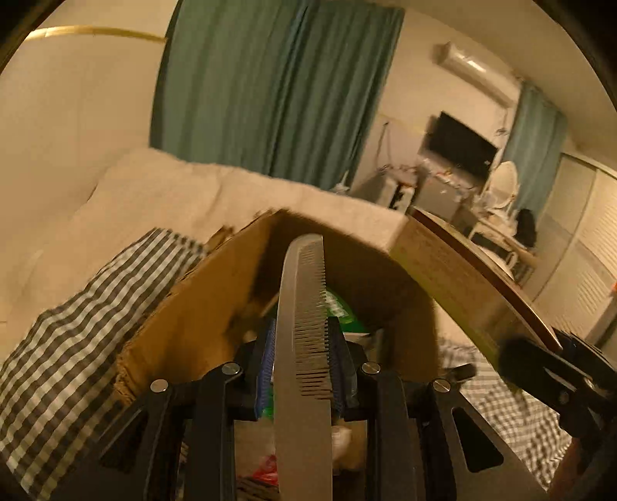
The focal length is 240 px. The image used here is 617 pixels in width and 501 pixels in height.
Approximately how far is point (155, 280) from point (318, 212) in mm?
367

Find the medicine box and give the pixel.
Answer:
(459, 285)

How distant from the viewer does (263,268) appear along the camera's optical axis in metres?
0.325

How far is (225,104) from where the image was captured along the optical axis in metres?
1.100

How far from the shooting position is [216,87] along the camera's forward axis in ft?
3.095

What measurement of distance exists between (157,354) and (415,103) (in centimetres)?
238.3

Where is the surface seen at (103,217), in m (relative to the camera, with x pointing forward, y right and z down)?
(0.351, -0.392, -0.093)

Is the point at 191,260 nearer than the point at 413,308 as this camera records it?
No

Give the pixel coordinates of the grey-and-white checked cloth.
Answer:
[65, 347]

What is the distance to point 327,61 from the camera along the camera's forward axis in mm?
1574

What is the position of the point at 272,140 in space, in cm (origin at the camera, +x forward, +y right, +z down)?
(203.7, -24.8, -117.0)

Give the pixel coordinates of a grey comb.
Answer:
(304,347)

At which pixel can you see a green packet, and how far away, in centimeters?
(339,308), 26.7 centimeters

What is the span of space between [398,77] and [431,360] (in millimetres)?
2323

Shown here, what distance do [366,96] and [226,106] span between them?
131.0 cm

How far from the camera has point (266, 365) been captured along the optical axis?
0.082 meters

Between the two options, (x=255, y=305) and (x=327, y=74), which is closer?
(x=255, y=305)

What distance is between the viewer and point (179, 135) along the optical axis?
2.889 ft

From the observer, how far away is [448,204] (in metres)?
1.694

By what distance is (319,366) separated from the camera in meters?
0.089

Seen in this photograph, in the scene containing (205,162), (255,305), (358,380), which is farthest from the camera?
(205,162)

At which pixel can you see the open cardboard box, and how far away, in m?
(200,308), 0.197 m
